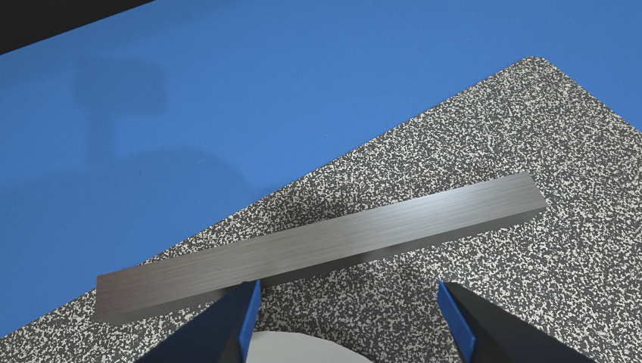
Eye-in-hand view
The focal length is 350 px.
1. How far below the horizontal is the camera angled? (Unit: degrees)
62
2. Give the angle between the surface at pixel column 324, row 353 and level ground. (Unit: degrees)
14
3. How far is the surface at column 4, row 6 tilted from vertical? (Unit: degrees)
0
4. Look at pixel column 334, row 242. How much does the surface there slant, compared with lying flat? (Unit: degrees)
0
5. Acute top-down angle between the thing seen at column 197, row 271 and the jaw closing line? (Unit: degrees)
14
